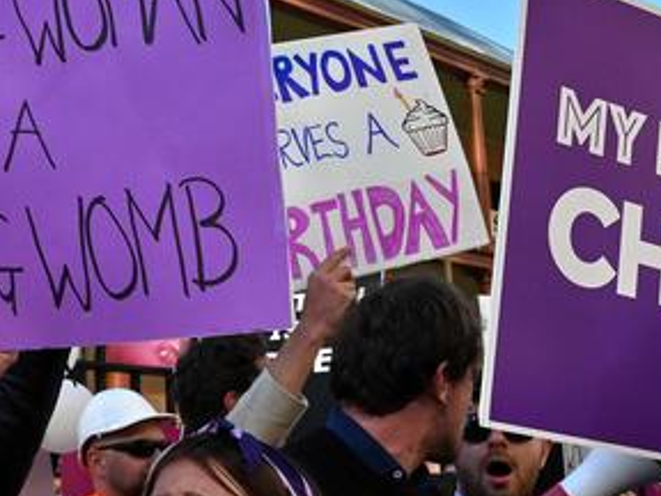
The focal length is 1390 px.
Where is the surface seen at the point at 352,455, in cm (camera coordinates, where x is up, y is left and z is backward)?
(-38, -4, -254)

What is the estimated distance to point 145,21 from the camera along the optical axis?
1.99 metres

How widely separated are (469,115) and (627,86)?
1931 cm

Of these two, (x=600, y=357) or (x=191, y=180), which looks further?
(x=600, y=357)

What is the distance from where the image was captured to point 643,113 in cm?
253

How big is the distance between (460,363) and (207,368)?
95 cm

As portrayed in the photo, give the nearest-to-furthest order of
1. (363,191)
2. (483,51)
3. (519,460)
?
(519,460) < (363,191) < (483,51)

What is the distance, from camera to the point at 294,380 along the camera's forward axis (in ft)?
8.35

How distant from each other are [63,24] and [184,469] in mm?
699

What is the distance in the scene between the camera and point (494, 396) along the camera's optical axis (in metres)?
2.24

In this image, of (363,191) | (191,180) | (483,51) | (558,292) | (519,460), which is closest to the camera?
(191,180)

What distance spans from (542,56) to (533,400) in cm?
58

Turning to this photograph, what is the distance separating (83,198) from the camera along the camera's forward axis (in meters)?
2.01

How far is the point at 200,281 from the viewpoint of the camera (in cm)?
192

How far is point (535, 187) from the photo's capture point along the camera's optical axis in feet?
7.71

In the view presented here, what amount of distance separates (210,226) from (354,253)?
2170 millimetres

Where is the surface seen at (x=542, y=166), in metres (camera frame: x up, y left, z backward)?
(0.14, -0.35, -2.36)

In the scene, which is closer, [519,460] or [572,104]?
[572,104]

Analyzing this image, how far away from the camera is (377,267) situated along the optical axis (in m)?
3.98

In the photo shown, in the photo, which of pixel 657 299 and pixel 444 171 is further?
pixel 444 171

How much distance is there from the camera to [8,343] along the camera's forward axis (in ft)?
6.53

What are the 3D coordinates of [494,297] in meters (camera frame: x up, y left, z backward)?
(-0.08, -0.26, -2.26)

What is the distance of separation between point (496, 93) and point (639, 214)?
19.4 metres
